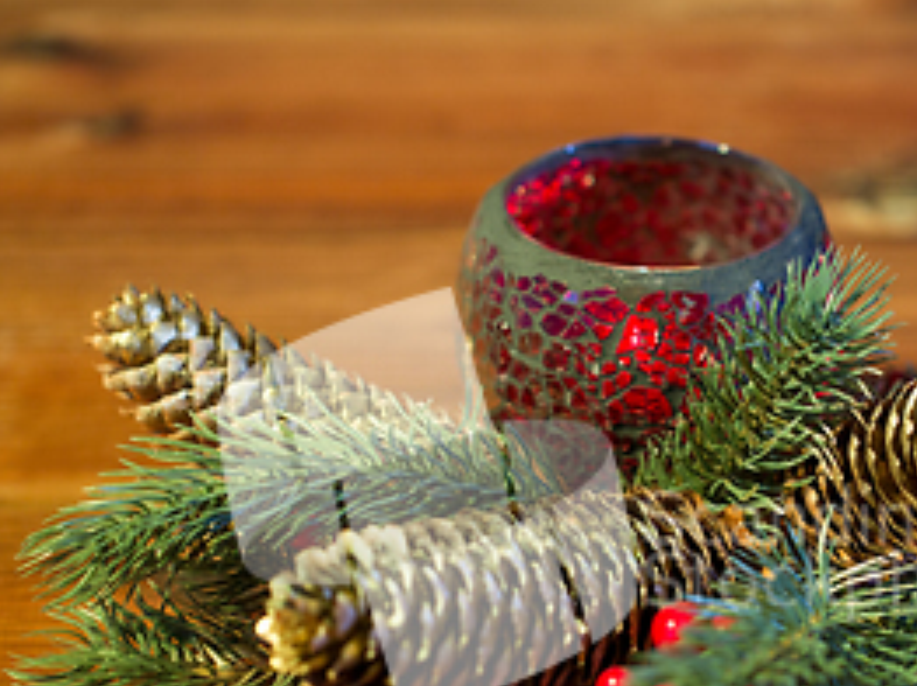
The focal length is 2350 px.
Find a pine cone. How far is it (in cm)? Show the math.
Position in the image: (495, 596)
Edges: (267, 642), (747, 540)
Span in pixels = √((747 - 267)² + (642 - 540)²) = 491 px
Physical span ≈ 10.5 cm
Depth = focal length · physical span / span in pixels = 2350 · 10.5 / 491 = 50.3 cm
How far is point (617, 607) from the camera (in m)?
0.521
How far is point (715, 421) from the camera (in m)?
0.550
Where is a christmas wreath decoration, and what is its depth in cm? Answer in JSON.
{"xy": [708, 568], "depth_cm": 53.7}
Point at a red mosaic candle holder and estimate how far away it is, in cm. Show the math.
Position in the image: (621, 274)
Edges: (477, 365), (782, 173)
Span in pixels = √((782 - 477)² + (365 - 173)²) = 360 px
Physical span ≈ 8.9 cm
Depth = focal length · physical span / span in pixels = 2350 · 8.9 / 360 = 58.1 cm
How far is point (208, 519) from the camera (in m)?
0.545
